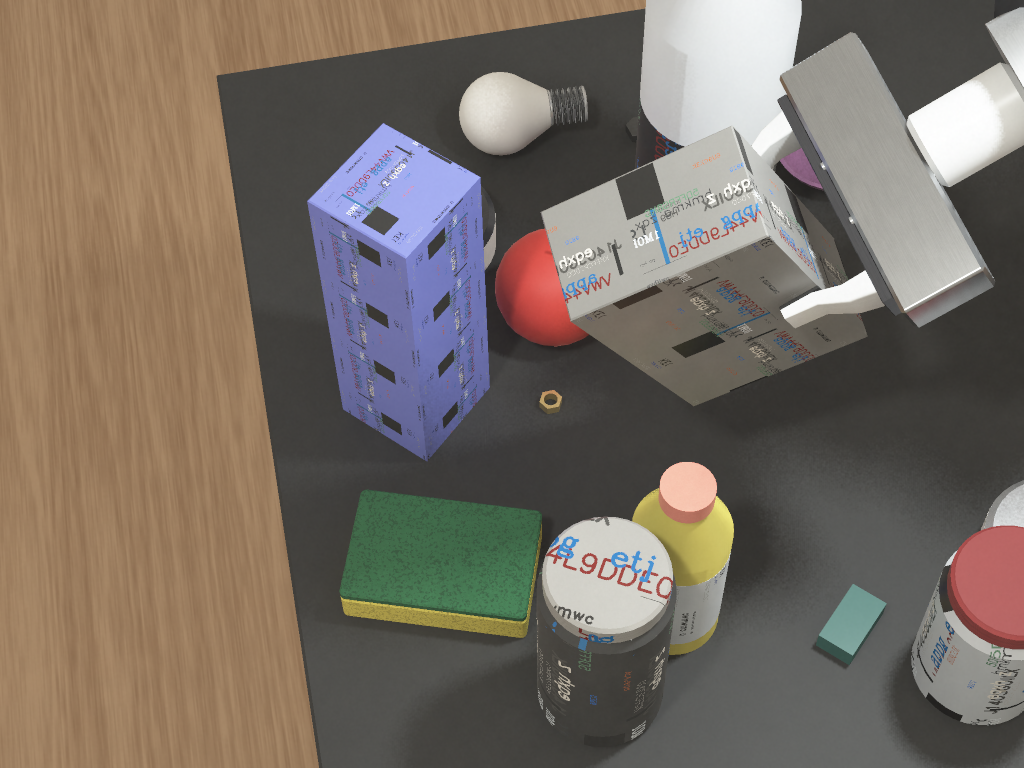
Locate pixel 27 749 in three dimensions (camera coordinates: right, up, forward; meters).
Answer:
(-0.483, -0.364, 1.853)

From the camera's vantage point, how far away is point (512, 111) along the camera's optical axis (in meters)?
1.250

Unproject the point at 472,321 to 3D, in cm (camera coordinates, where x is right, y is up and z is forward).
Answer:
(-2.4, 3.7, 110.7)

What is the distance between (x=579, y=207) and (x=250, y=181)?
0.437 m

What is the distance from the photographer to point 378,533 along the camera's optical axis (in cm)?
110.2

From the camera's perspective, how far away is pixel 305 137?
4.280 ft

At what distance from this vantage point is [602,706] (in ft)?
3.294

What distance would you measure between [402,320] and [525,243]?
16.1 cm

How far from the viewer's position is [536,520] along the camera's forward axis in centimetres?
110.6

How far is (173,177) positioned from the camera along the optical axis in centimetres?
224.1

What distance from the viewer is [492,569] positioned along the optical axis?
108.9cm

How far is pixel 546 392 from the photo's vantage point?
1.180 m

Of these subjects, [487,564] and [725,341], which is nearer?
[725,341]

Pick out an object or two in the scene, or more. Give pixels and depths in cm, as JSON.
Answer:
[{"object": "block", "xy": [851, 624], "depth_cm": 108.3}, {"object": "box", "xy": [404, 288], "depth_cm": 100.7}]

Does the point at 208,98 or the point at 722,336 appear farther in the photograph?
the point at 208,98

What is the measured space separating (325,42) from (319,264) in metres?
1.362

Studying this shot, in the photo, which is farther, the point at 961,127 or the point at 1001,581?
the point at 1001,581

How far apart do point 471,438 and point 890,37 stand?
1.477ft
